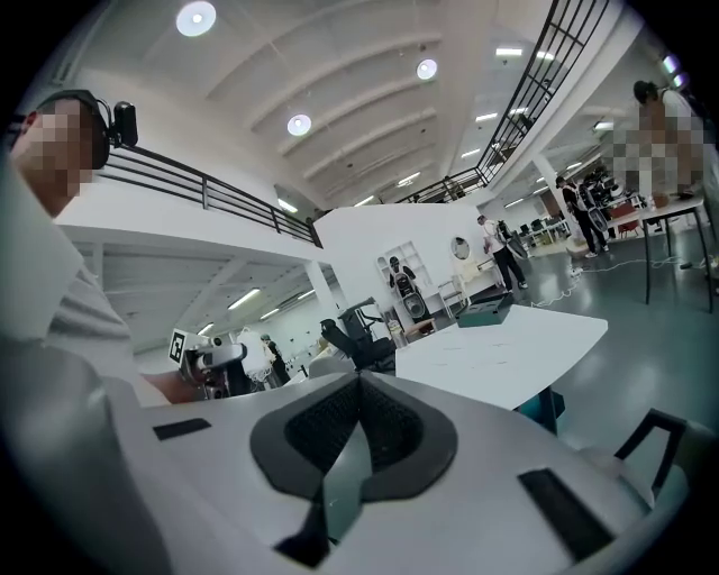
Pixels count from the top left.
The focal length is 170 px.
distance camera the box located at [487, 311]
0.7 meters
